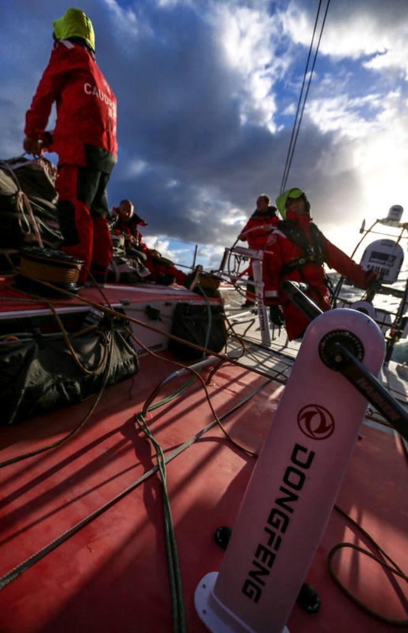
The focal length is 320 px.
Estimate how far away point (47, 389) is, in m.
1.414
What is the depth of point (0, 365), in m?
1.308
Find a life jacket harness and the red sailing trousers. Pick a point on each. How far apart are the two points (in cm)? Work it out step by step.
Life jacket harness: at (303, 244), depth ≈ 277.3 cm
Red sailing trousers: at (85, 218), depth ≈ 200.4 cm
Difference across the image ≈ 158.3 cm
Depth difference = 277.3 - 200.4 = 76.9 cm
Distance = √(difference across the image² + depth difference²) = √(158.3² + 76.9²) = 176.0 cm
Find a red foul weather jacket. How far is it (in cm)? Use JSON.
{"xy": [75, 106], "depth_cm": 195.4}
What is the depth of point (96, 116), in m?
1.982
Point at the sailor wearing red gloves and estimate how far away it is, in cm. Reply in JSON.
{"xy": [78, 139], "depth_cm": 196.0}
